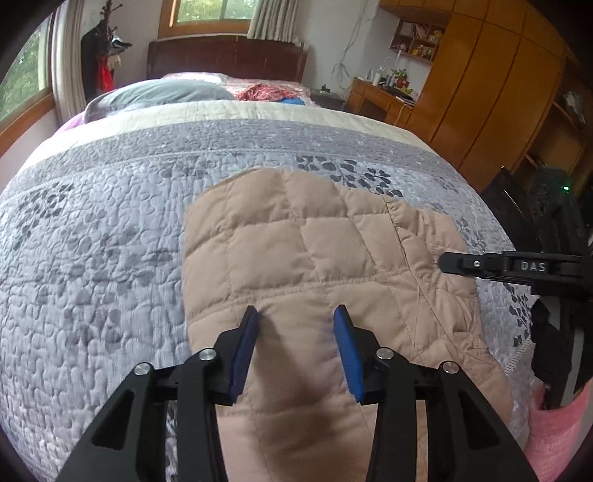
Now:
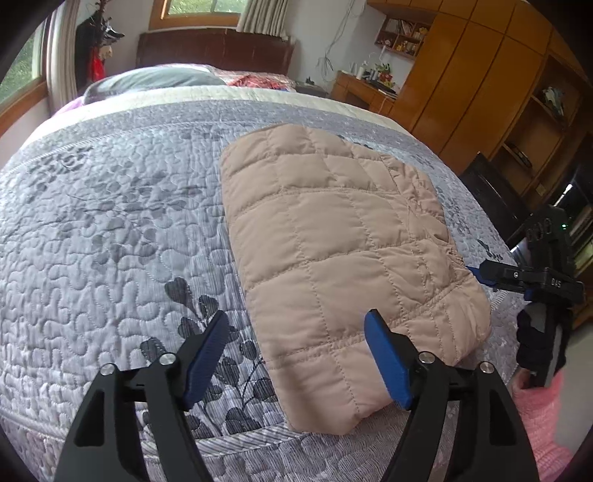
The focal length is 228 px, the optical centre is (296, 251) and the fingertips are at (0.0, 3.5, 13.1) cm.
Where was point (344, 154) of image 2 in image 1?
[332, 212]
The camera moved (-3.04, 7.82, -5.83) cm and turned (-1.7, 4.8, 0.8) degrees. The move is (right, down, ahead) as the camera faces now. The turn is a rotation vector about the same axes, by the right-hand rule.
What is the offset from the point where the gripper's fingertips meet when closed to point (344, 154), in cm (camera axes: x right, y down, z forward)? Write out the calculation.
In image 1: (332, 212)
Lens distortion: too large to triangulate
Estimated depth ≈ 23.7 cm
Right of the camera ≈ 5.4 cm
Down from the camera ≈ -11.0 cm
From the fingertips = (right, down, depth) − fingertips = (5.4, -11.0, 23.7) − (0.0, 3.5, 13.1) = (5.4, -14.5, 10.6) cm
Between the fingers? no
